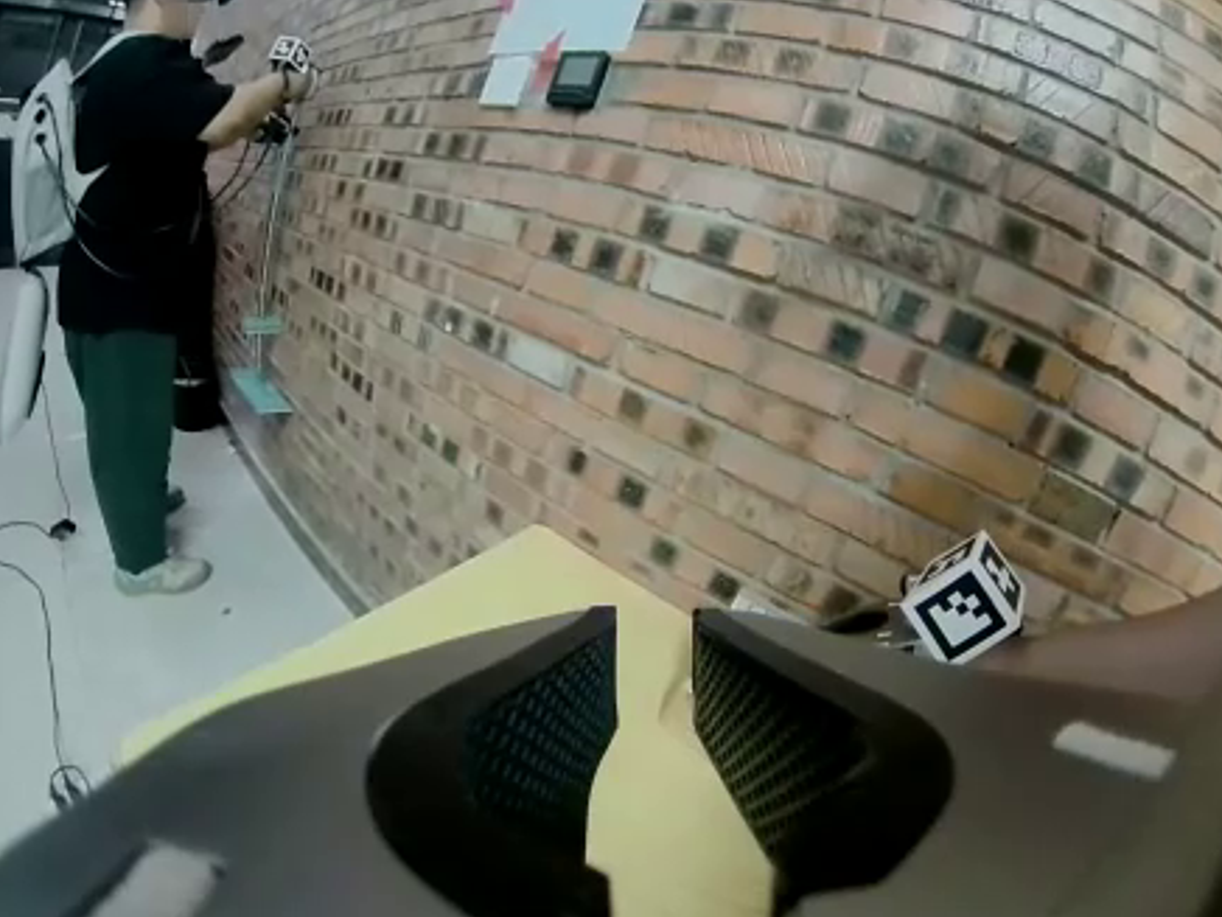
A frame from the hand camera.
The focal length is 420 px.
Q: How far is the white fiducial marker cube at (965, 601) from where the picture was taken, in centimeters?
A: 24.9
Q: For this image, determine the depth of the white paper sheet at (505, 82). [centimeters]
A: 59.3
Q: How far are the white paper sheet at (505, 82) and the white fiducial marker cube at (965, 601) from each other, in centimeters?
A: 90.8
